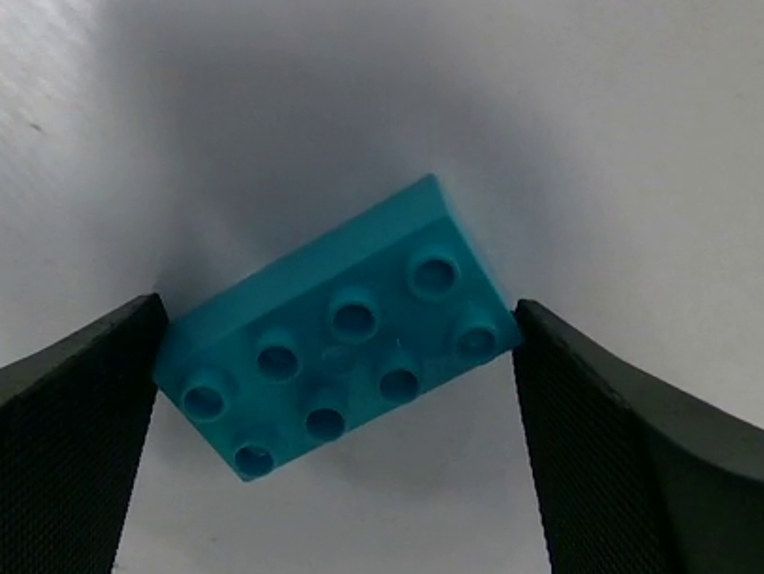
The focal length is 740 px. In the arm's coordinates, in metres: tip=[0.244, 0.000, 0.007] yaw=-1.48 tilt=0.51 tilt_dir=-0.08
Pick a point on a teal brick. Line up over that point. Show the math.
Teal brick: at (339, 350)
Going straight down, the gripper lands at: (335, 310)
Offset right in the image ≈ 0.000 m
Offset up in the image ≈ 0.002 m
Image right, in the arm's axes = (cos(yaw), sin(yaw)) = (cos(-1.48), sin(-1.48)) = (0.091, -0.996)
Image up, in the arm's axes = (-sin(yaw), cos(yaw)) = (0.996, 0.091)
Move = offset right × image right + offset up × image up = 0.000 × (0.091, -0.996) + 0.002 × (0.996, 0.091) = (0.002, 0.000) m
Target = tip + move = (0.244, 0.000) + (0.002, 0.000) = (0.246, 0.000) m
Length of the move = √(0.002² + 0.000²) = 0.002 m
Already lined up (within 0.02 m)? 0.002 < 0.02, so yes
